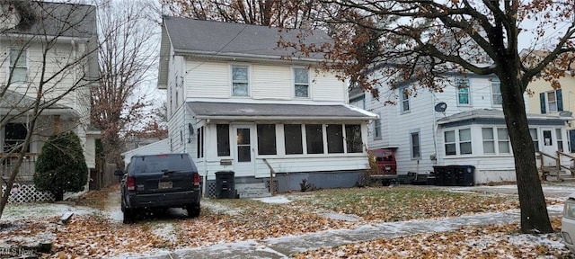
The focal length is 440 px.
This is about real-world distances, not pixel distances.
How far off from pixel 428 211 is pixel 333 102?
10843 mm

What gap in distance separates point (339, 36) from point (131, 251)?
584 cm

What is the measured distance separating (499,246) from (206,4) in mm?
29437

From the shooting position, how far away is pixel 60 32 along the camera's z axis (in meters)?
7.22

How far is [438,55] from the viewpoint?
7.89 m

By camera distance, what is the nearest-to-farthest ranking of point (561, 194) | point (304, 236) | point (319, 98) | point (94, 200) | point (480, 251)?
point (480, 251)
point (304, 236)
point (561, 194)
point (94, 200)
point (319, 98)

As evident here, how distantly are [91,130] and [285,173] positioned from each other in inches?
373

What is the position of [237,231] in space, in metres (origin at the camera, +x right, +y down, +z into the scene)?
(-0.98, 2.01, 8.76)

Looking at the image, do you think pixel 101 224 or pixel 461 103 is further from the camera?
pixel 461 103

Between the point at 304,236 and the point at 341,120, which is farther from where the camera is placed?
the point at 341,120

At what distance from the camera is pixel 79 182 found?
14445 mm

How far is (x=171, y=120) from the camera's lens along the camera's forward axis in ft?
76.3

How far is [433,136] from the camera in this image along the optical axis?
22000 millimetres

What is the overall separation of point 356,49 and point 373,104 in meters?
16.8

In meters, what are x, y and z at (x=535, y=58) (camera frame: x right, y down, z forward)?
(4.88, -1.41, 8.76)

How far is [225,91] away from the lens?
18.8m

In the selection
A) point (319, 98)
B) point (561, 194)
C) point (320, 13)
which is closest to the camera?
point (320, 13)

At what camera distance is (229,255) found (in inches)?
259

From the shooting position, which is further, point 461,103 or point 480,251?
point 461,103

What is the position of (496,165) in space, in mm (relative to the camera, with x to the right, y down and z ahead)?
(9589, 1670, 20375)

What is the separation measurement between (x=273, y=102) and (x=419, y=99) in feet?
26.6

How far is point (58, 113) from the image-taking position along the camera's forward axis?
15852 millimetres

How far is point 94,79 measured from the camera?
801 centimetres
